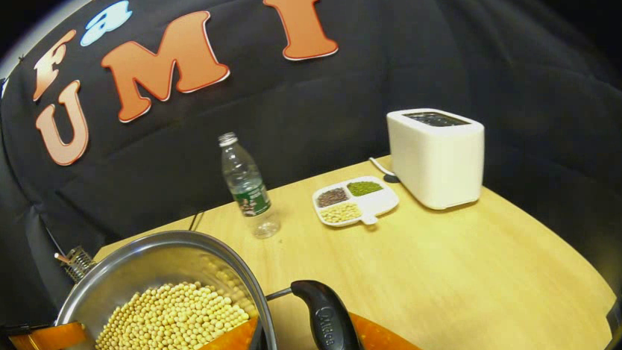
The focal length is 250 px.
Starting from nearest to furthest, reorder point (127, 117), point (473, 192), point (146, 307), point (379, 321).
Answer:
1. point (146, 307)
2. point (379, 321)
3. point (473, 192)
4. point (127, 117)

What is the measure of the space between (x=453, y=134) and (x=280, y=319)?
1.245ft

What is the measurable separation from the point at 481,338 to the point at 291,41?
80.8cm

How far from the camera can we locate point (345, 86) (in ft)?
2.208

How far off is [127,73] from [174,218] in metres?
0.568

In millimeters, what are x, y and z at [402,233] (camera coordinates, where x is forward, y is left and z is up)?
(360, -151, -103)

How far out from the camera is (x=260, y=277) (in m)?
0.341

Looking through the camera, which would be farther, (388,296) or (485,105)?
(485,105)

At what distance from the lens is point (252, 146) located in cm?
68.2

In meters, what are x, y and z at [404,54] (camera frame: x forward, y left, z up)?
(0.645, -0.302, 0.461)

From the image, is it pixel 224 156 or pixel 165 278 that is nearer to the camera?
pixel 165 278

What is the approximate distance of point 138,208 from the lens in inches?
25.36

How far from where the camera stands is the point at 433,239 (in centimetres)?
32.5

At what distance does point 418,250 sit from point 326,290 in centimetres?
25.9

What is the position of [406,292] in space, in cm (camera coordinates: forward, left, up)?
(24.8, -12.4, -16.0)

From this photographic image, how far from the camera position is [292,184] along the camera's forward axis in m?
0.660

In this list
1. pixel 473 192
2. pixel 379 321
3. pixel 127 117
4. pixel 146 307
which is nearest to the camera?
pixel 146 307

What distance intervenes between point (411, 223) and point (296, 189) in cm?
32.6

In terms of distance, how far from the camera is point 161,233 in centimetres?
19.0

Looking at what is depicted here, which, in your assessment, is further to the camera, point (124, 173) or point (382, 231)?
point (124, 173)

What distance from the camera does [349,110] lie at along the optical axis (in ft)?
2.306

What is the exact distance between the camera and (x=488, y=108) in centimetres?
61.8

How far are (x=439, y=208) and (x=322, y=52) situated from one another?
0.567 meters
